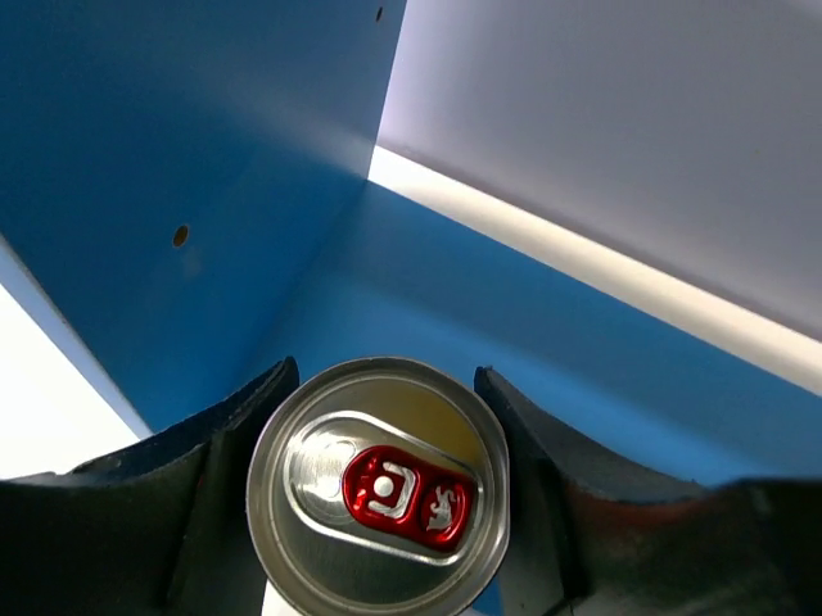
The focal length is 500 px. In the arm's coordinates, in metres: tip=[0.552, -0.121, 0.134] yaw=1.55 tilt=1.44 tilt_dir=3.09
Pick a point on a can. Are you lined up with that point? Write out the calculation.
Can: pixel (378, 487)
Where the gripper would land, going straight down: (340, 459)
Gap right in the image ≈ -0.011 m (measured in the arm's xy plane; from this camera angle, the point appears right of the landing spot)
Gap up in the image ≈ -0.044 m
Image right, in the arm's axes = (cos(yaw), sin(yaw)) = (cos(1.55), sin(1.55)) = (0.021, 1.000)
Image up, in the arm's axes = (-sin(yaw), cos(yaw)) = (-1.000, 0.021)
Move = gap right · image right + gap up · image up = -0.011 · (0.021, 1.000) + (-0.044) · (-1.000, 0.021) = (0.044, -0.012) m
New position = tip + move = (0.552, -0.121) + (0.044, -0.012) = (0.596, -0.133) m
Length of the move = √(0.044² + (-0.012)²) = 0.046 m
Lined up (within 0.02 m)? 0.046 ≥ 0.02, so no
